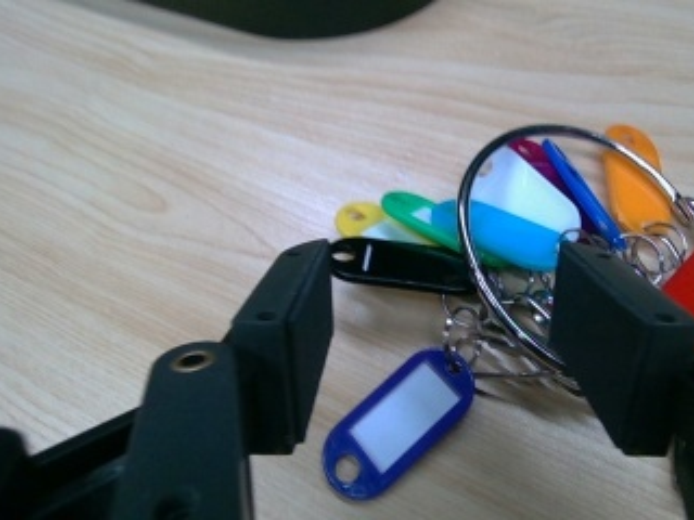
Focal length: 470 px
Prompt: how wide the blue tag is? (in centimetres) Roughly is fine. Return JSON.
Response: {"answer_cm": 2}

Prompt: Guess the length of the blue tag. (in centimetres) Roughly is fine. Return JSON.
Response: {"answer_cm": 5}

